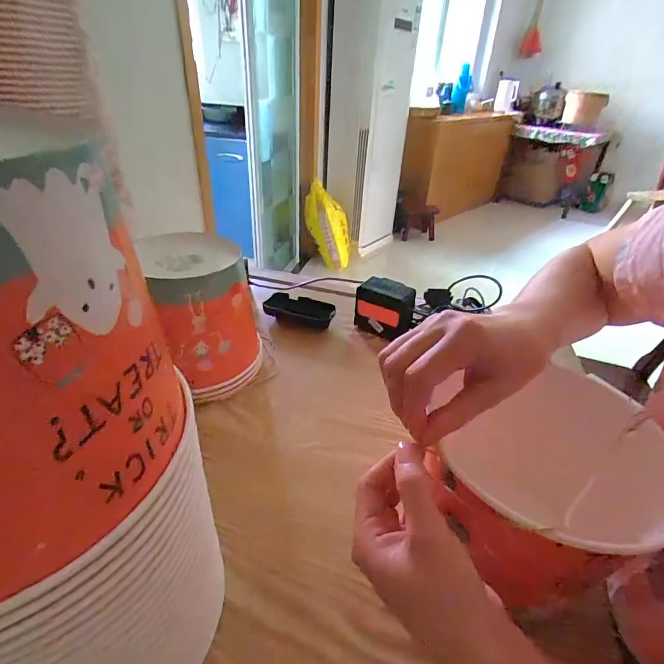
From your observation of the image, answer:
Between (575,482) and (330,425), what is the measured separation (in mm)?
235

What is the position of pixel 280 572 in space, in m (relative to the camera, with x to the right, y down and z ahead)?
(-0.040, 0.185, 0.305)

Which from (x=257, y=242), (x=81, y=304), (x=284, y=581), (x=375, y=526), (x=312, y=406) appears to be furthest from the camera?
(x=257, y=242)

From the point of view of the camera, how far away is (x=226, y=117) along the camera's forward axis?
2.55m

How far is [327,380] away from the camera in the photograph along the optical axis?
1.668ft

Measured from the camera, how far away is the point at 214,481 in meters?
0.37

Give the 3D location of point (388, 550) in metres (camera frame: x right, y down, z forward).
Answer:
(0.032, 0.123, 0.222)

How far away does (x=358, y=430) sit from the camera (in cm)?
43.9

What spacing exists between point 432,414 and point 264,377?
29.8cm

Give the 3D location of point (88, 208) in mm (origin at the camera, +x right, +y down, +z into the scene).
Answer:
(-78, -39, 126)

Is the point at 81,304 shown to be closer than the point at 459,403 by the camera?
Yes

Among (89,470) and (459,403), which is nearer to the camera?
(89,470)

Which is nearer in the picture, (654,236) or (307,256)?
(654,236)

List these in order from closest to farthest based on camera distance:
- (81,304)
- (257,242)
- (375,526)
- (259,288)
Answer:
(81,304) < (375,526) < (259,288) < (257,242)

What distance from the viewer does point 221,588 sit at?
275mm

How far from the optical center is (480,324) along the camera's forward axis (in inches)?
9.52

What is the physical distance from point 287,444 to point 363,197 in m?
2.42

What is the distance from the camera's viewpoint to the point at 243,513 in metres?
0.35

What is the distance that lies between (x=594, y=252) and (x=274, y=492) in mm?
385

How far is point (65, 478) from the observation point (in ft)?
0.44

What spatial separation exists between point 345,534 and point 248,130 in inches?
87.67

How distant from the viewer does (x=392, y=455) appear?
0.25 m

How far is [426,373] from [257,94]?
2.03m
